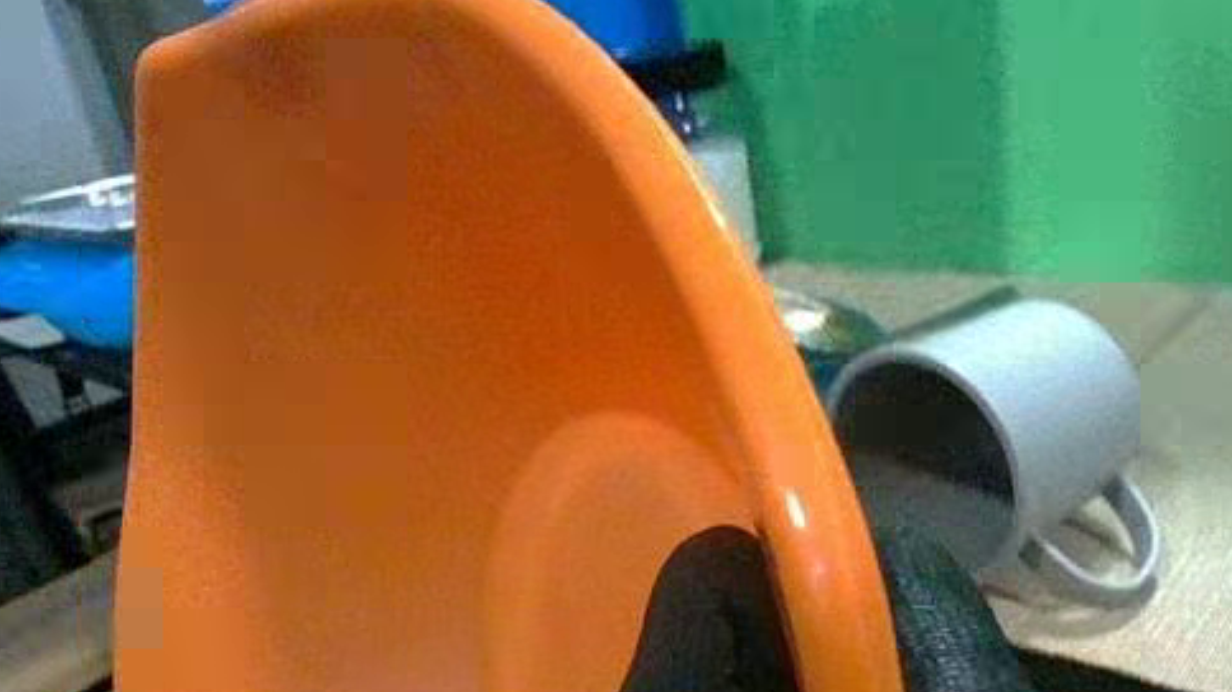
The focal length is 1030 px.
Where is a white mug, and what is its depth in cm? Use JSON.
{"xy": [1006, 441], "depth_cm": 32.7}
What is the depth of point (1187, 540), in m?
0.368
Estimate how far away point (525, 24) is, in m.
0.077
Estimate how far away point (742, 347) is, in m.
0.065
